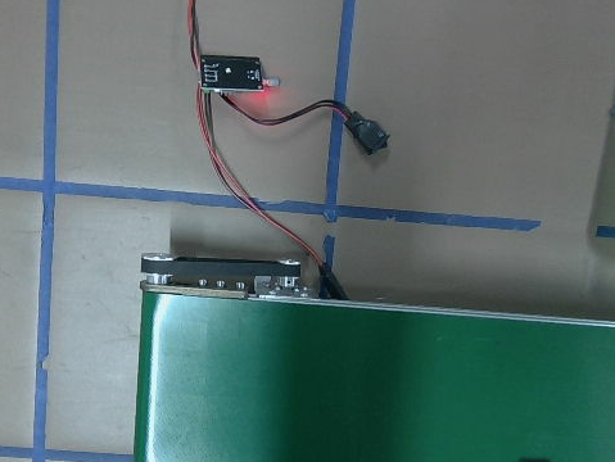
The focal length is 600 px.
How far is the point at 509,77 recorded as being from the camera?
52.1cm

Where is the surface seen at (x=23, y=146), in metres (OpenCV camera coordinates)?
(-0.237, -0.070, 0.492)

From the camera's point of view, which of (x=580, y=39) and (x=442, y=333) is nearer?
(x=442, y=333)

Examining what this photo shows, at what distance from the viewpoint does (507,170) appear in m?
0.527

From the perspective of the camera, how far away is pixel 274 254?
516 millimetres

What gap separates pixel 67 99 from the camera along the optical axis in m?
0.492

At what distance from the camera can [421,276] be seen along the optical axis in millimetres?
529

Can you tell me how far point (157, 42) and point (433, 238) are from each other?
0.937 ft

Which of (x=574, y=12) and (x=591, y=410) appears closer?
(x=591, y=410)

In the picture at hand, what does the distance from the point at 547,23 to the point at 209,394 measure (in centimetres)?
41.4

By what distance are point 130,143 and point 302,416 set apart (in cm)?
26.5

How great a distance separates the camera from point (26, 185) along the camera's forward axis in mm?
495

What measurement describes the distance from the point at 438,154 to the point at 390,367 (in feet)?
0.621

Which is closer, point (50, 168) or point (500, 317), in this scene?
point (500, 317)

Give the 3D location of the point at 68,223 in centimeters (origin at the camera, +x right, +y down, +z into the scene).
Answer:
(-20.3, -0.6, 50.0)

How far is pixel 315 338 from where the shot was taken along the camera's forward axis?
44.7 cm

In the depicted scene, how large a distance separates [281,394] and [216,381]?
5.1 centimetres

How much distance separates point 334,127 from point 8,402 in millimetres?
373

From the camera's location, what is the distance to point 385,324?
45.1cm

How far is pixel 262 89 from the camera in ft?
1.605

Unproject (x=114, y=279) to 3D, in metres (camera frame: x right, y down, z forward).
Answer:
(-0.166, 0.042, 0.507)
